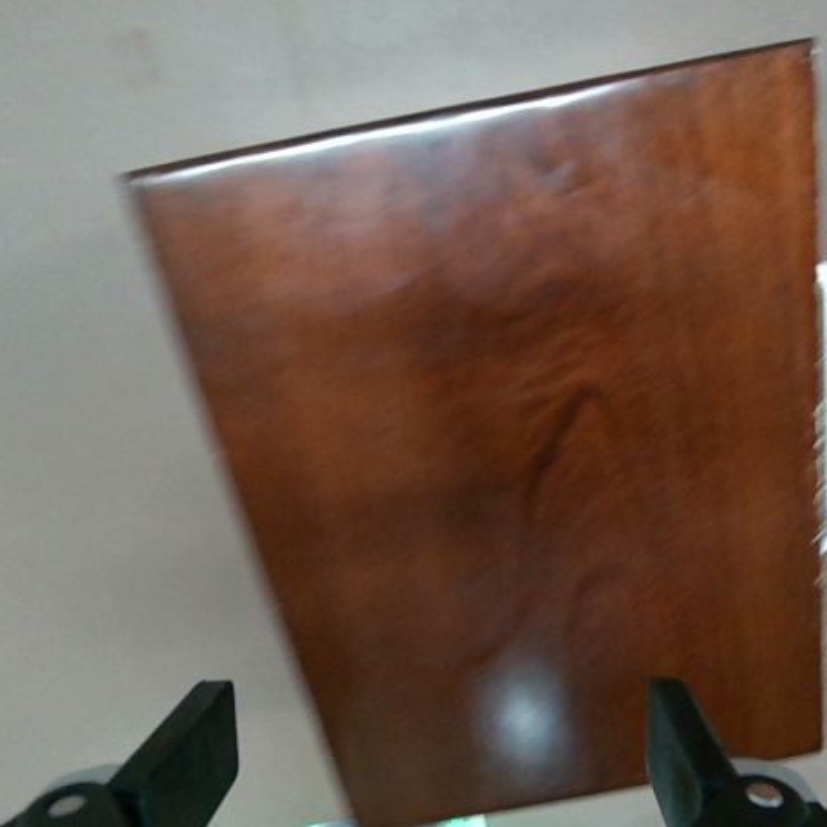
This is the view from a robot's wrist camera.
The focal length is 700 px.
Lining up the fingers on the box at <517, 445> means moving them 0.023m to the right and 0.045m up.
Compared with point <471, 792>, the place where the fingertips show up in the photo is higher.
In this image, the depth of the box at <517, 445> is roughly 0.296m.
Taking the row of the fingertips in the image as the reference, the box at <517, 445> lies above it.
